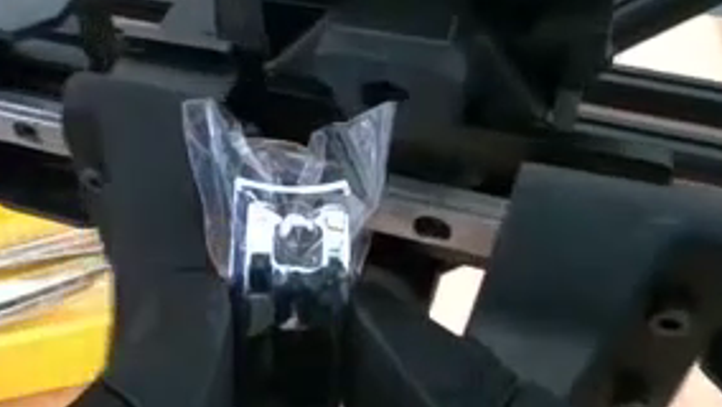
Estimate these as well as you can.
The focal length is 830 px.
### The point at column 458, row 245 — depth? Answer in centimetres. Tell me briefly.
Depth: 14.4cm.

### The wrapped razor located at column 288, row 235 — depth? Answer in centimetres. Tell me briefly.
Depth: 10.1cm.

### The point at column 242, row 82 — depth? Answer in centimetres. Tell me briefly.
Depth: 13.6cm.

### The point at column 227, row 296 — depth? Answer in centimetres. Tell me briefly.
Depth: 9.8cm.

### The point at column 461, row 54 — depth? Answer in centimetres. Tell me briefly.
Depth: 12.9cm.

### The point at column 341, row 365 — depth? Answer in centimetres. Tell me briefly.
Depth: 10.1cm.

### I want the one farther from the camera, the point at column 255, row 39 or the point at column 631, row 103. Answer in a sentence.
The point at column 631, row 103 is the more distant one.

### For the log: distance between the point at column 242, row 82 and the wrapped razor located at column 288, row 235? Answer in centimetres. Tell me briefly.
~4.4cm

